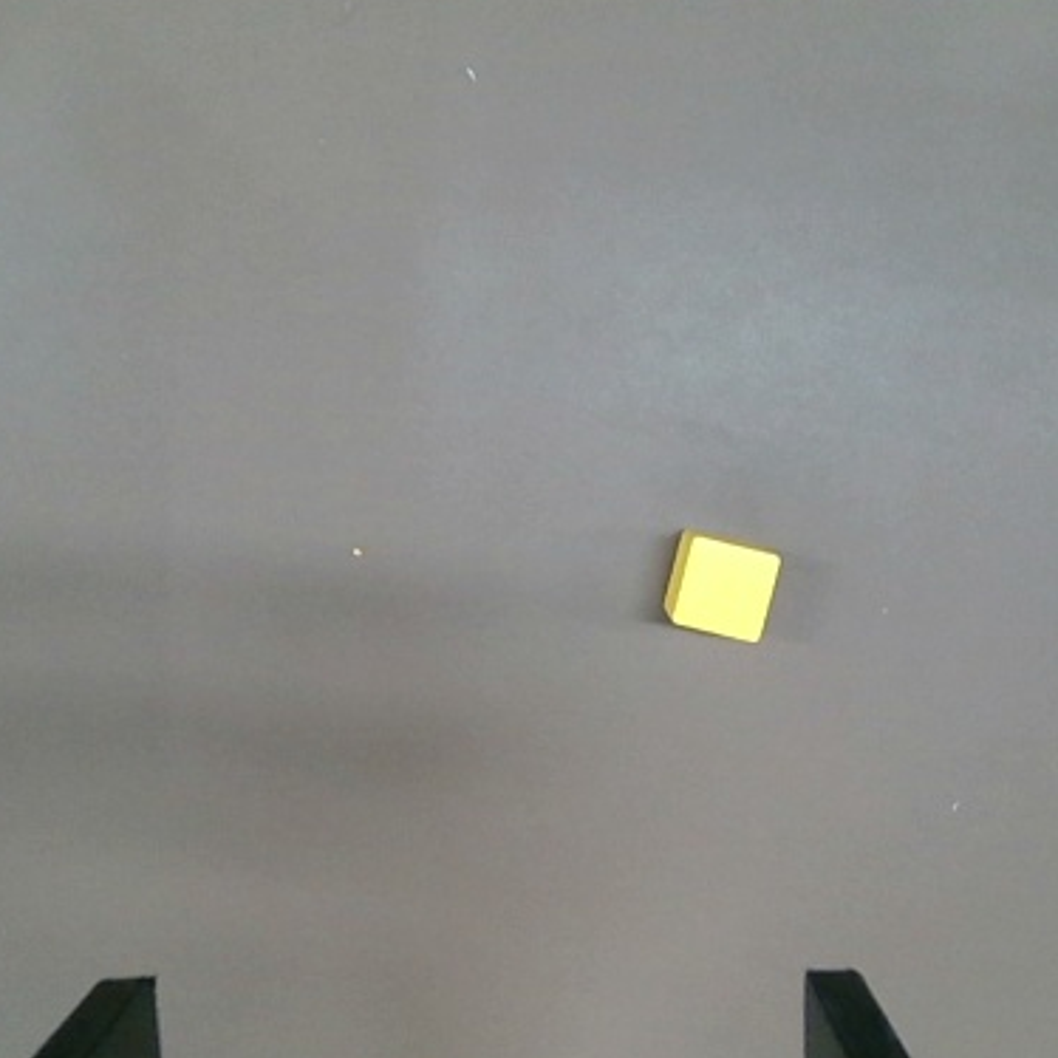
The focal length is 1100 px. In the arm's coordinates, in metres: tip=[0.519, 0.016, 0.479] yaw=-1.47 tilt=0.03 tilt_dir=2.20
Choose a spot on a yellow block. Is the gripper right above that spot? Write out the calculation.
Yellow block: pixel (722, 584)
Going straight down, the gripper lands at: (552, 588)
Gap right in the picture ≈ 0.093 m
Gap up in the picture ≈ 0.009 m
Picture right, in the arm's axes = (cos(yaw), sin(yaw)) = (cos(-1.47), sin(-1.47)) = (0.101, -0.995)
Picture up, in the arm's axes = (-sin(yaw), cos(yaw)) = (0.995, 0.101)
Move = gap right × picture right + gap up × picture up = 0.093 × (0.101, -0.995) + 0.009 × (0.995, 0.101) = (0.018, -0.092) m
New position = tip + move = (0.519, 0.016) + (0.018, -0.092) = (0.537, -0.076) m
Length of the move = √(0.018² + (-0.092)²) = 0.094 m
Lined up (within 0.02 m)? 0.094 ≥ 0.02, so no
